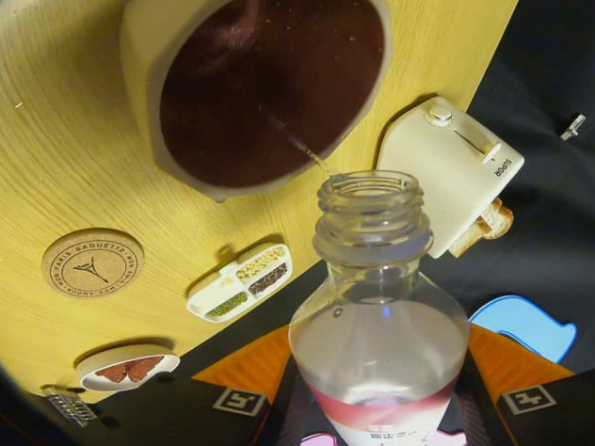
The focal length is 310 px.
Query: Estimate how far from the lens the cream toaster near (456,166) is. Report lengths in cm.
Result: 30.4 cm.
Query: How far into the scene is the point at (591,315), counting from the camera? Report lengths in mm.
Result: 499 mm.
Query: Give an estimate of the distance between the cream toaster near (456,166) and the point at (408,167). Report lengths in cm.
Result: 6.2 cm.
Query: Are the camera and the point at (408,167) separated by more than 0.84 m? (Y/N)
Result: N.
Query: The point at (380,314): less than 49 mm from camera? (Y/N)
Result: N.
